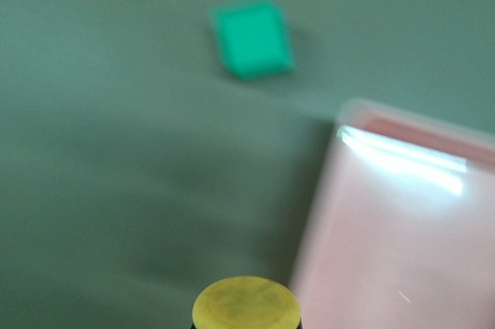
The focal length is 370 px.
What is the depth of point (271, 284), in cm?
13.6
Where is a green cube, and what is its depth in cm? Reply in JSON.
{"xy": [249, 28], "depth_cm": 28.6}
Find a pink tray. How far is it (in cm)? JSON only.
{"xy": [434, 268], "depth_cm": 35.9}
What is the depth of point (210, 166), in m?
0.354
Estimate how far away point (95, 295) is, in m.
0.382
